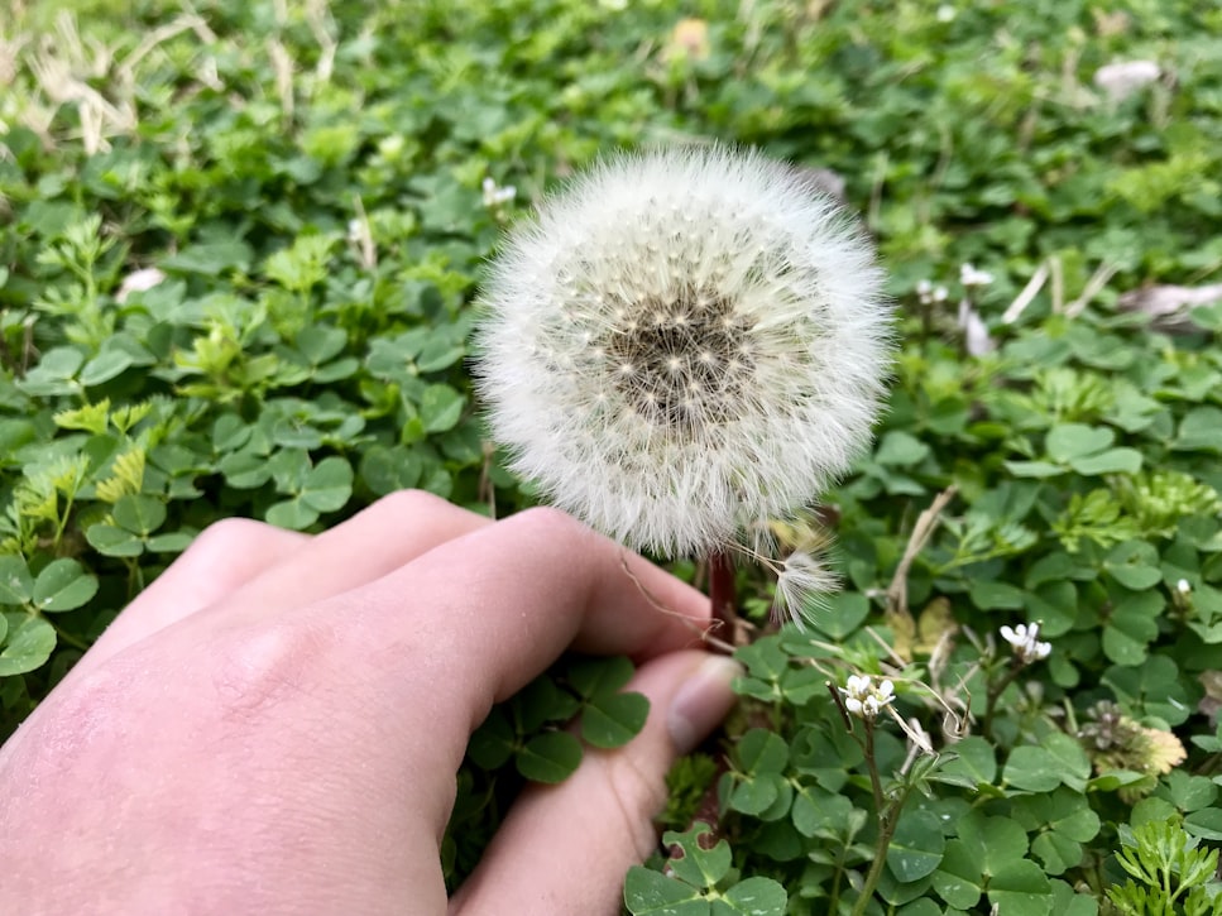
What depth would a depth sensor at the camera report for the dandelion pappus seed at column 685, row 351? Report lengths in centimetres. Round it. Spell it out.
fifteen centimetres

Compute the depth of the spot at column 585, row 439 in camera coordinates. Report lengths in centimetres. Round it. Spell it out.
fifteen centimetres

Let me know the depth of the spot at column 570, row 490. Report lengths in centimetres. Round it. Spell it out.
fifteen centimetres

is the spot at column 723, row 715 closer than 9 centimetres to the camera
no

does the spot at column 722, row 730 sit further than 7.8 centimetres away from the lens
yes

